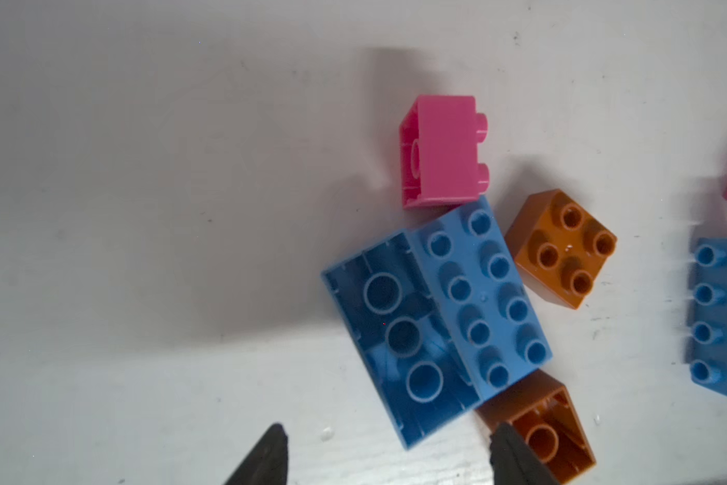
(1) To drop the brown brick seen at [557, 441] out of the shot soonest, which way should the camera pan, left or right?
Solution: left
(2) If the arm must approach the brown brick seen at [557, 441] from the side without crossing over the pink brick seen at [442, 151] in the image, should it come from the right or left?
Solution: right
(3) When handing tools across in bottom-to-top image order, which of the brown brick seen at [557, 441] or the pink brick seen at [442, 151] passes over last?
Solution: the pink brick
